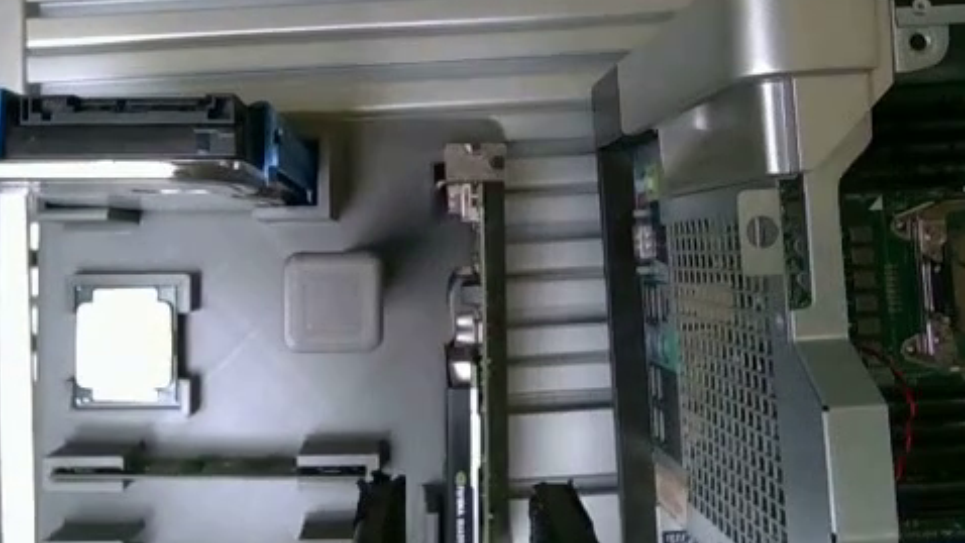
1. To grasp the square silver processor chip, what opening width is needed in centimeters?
I'd estimate 4.6 cm.
